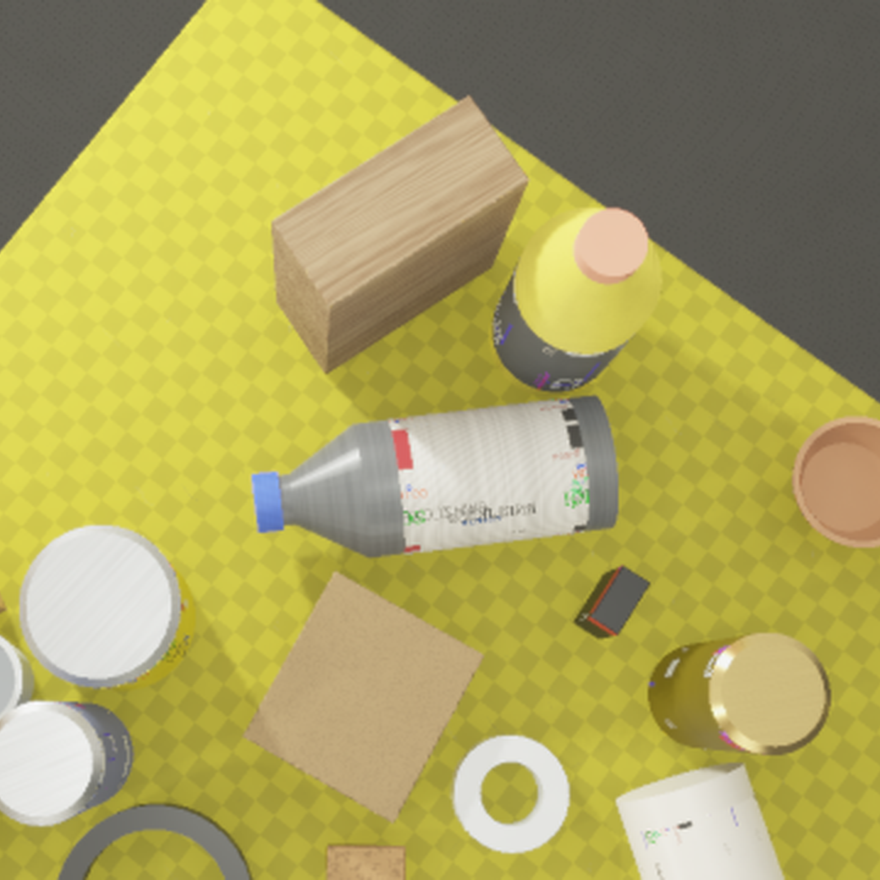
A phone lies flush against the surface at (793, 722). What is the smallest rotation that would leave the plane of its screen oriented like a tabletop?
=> 0°
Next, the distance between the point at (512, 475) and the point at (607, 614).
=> 8.3 centimeters
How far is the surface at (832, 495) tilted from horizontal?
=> 0°
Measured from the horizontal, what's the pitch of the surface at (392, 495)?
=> 14°
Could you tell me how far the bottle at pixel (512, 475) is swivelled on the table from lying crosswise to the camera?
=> 8°
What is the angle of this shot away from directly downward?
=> 11°
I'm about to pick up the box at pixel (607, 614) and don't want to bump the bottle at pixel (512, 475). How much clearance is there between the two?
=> 2.0 centimeters
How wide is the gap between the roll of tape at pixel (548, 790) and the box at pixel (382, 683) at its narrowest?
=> 1.7 centimeters
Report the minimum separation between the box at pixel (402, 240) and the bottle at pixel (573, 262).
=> 1.6 centimeters
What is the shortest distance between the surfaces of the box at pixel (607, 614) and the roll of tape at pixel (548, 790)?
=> 6.3 centimeters
